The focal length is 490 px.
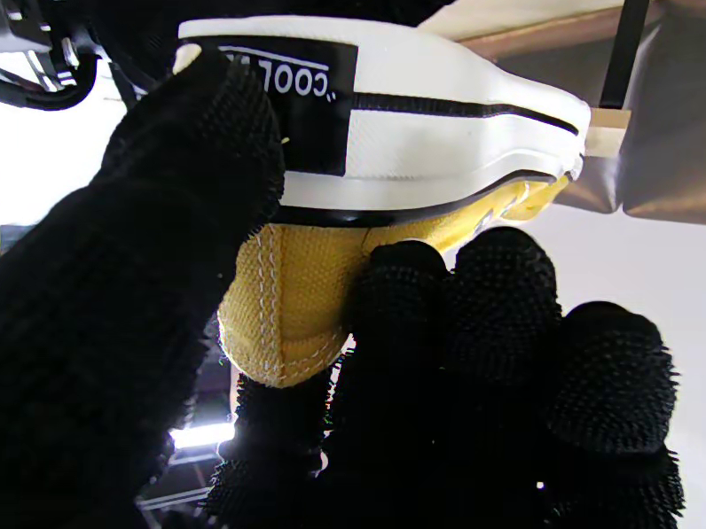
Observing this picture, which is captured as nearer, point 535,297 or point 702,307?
point 535,297

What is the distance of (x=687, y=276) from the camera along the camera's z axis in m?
0.48

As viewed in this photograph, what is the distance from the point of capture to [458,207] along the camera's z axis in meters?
0.13

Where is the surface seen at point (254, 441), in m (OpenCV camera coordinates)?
(-0.024, 0.044, 0.119)

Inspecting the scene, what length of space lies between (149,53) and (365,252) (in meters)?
0.14

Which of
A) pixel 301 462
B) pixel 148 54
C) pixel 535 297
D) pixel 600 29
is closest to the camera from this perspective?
pixel 535 297

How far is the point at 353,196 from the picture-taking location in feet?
0.37

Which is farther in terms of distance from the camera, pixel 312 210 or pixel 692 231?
pixel 692 231

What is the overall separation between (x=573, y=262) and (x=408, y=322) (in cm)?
53.5

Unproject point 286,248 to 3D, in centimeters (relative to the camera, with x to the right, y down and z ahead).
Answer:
(-1.5, -0.3, 11.0)

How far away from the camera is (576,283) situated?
0.57 m

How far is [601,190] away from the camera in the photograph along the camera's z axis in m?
0.56

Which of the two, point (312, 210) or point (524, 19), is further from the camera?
point (524, 19)

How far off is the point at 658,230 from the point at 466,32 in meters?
0.41

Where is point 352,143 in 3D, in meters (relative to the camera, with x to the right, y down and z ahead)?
(0.000, -0.027, 0.109)

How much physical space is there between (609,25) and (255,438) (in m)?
0.63

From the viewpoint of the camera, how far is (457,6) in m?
0.66

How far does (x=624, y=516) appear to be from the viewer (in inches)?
3.56

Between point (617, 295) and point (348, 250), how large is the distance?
51.3 cm

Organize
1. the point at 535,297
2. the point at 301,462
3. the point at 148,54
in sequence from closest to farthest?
the point at 535,297
the point at 301,462
the point at 148,54

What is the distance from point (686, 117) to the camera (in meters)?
0.49

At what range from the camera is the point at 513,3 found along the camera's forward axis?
61.4cm
